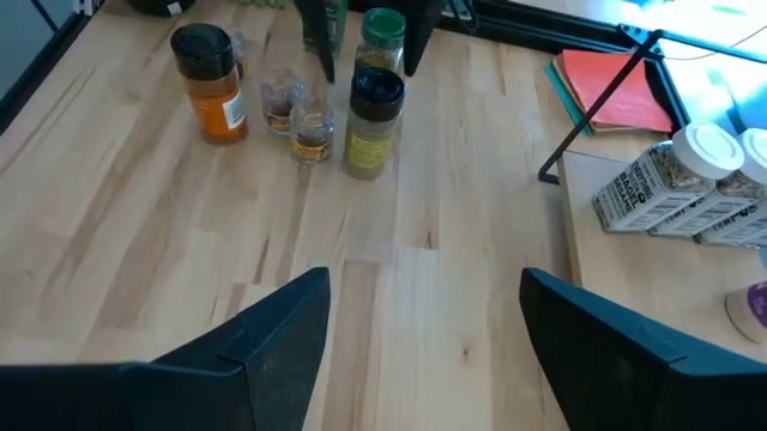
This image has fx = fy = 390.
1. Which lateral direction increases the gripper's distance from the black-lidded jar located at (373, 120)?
right
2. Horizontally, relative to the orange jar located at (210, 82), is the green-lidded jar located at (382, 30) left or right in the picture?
right
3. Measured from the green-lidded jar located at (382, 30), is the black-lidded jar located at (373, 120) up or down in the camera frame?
down
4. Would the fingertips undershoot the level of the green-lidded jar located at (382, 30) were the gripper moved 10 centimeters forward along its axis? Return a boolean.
true
